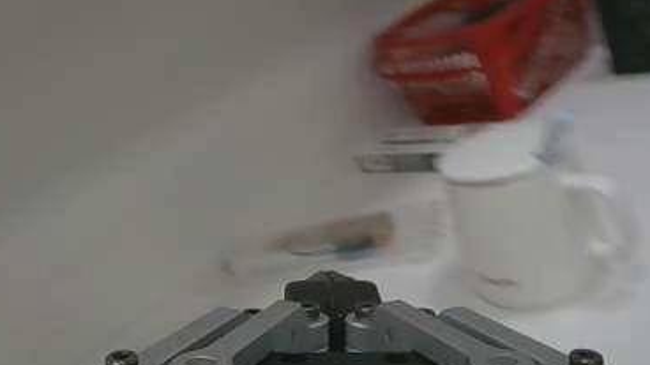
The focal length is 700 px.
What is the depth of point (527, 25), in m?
0.695
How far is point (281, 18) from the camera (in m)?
0.725
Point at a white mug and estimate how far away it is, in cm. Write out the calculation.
Position in the image: (518, 221)
Opposite edges: (508, 124), (567, 303)
Span in pixels = sqrt((567 - 508)**2 + (303 - 124)**2) = 188 px
Physical span ~ 11.7 cm
Depth = focal length * physical span / span in pixels = 700 * 11.7 / 188 = 43.6 cm
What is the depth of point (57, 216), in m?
0.571
